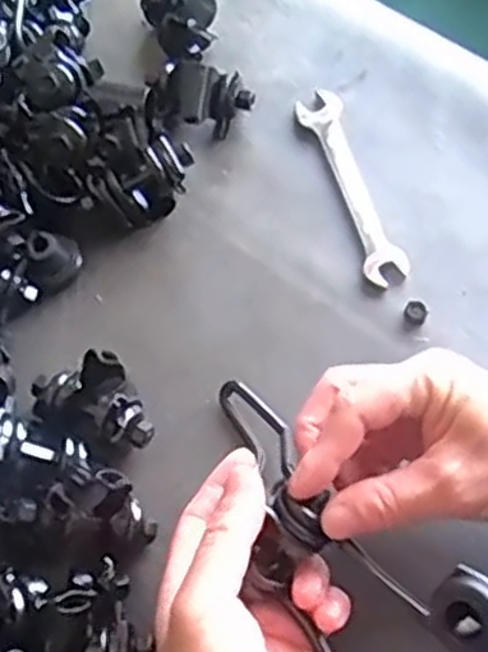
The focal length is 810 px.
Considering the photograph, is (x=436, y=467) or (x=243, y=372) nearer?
(x=436, y=467)

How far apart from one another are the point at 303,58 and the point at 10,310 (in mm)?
254

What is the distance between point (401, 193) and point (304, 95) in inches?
3.95

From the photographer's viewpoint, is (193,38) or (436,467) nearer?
(436,467)

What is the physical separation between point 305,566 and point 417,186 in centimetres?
24.8

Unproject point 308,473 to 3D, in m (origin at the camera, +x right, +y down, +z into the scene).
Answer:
(0.028, 0.064, 0.353)

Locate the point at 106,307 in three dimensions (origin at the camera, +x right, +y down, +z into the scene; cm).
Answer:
(-8.1, -1.1, 49.4)

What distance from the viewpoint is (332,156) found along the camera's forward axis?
1.698ft

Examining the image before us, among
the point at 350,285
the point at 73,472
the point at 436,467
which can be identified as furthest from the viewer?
the point at 350,285

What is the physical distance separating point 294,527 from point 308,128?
0.275 metres

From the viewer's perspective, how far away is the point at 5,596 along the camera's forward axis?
38.8 cm

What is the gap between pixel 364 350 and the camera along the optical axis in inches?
18.26

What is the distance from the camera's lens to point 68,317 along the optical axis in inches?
19.53

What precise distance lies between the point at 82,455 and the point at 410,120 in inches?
11.31

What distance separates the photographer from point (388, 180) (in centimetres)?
50.0

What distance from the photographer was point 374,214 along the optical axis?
493 mm

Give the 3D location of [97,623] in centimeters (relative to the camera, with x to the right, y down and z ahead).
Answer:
(-6.9, 14.2, 39.7)

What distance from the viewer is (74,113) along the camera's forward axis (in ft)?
1.561

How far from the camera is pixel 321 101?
1.751 feet

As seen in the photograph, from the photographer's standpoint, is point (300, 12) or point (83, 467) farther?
point (300, 12)

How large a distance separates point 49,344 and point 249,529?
206 mm

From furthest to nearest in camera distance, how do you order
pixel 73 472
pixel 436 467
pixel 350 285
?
pixel 350 285 > pixel 73 472 > pixel 436 467

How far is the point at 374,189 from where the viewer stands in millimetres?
499
